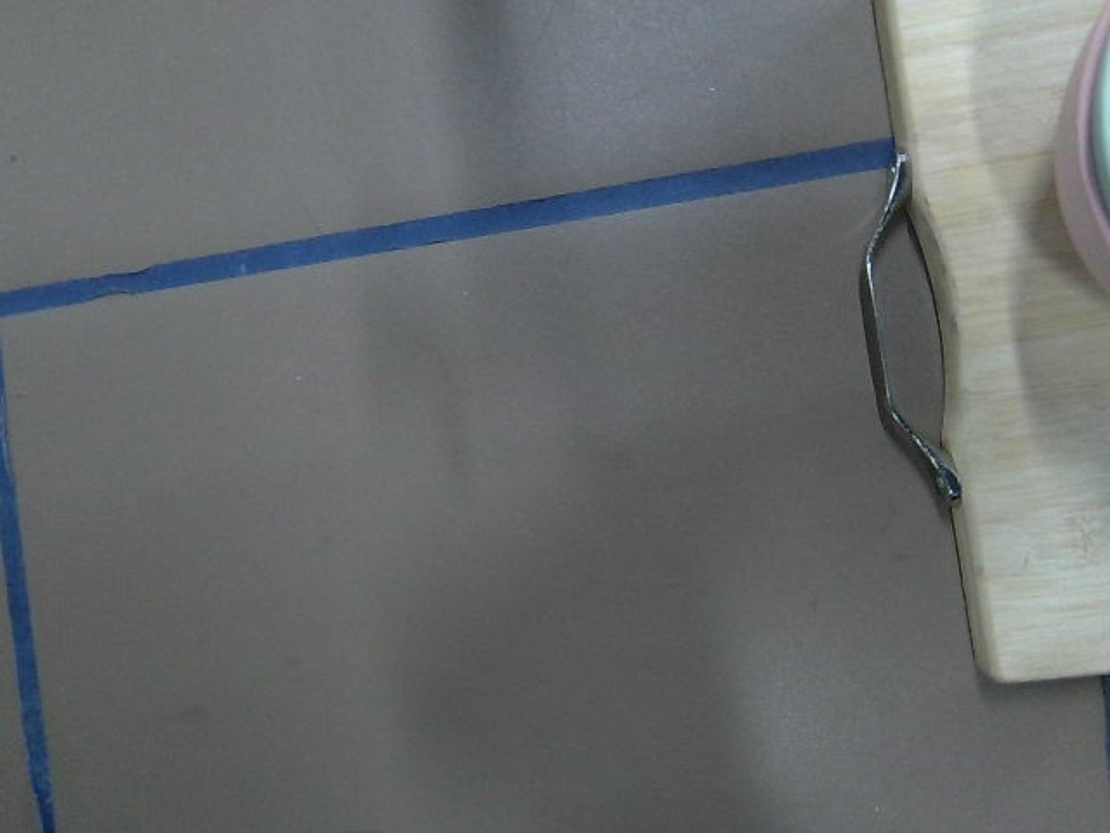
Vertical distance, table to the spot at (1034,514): 15 mm
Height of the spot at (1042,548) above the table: 15 mm
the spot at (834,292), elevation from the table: 0 mm
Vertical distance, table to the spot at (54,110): 0 mm
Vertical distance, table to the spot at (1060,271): 16 mm
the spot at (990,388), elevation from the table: 15 mm
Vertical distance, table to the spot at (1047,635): 15 mm
